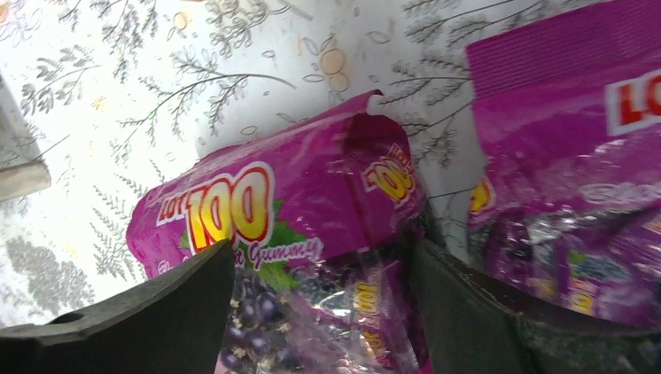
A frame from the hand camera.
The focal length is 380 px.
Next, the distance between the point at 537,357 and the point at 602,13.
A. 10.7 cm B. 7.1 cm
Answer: A.
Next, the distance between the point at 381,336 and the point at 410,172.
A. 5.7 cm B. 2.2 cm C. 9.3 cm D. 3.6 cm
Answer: A.
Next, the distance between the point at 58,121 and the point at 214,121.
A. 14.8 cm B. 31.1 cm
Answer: A.
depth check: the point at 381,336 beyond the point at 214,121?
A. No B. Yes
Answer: A.
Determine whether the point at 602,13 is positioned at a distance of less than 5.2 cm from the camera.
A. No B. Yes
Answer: A.
